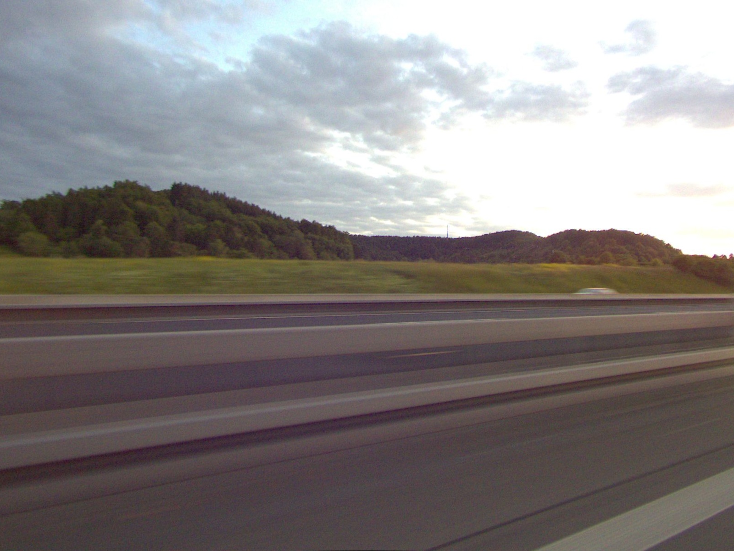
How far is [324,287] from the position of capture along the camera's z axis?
137 ft

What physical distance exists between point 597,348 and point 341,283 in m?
33.8

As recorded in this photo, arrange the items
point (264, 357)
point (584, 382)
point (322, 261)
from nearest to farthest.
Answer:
1. point (264, 357)
2. point (584, 382)
3. point (322, 261)

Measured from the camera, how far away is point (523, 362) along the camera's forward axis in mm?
8482

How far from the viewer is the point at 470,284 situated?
51.0 m

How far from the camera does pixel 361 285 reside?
43.8 meters

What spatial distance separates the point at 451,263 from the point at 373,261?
1124cm

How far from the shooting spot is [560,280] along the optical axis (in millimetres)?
60457

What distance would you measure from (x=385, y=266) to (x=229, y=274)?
19887 mm

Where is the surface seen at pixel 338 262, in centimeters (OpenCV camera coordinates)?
(-319, -136, 5161)

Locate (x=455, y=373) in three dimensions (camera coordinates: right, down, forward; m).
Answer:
(1.44, 1.53, 7.30)

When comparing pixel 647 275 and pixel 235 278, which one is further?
pixel 647 275

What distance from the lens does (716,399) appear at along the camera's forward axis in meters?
5.87

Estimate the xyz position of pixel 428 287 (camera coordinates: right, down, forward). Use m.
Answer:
(6.45, 1.24, 47.08)

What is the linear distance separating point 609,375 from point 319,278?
39713 millimetres

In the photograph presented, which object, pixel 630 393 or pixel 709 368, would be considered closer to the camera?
pixel 630 393

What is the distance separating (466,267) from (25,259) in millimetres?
45729

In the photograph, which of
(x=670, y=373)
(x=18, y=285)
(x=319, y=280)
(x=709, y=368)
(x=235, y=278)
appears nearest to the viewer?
(x=670, y=373)

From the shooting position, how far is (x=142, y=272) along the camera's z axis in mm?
36725

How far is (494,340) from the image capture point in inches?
147

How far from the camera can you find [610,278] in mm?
66542

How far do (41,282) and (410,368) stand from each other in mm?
34223

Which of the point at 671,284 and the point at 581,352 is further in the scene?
the point at 671,284
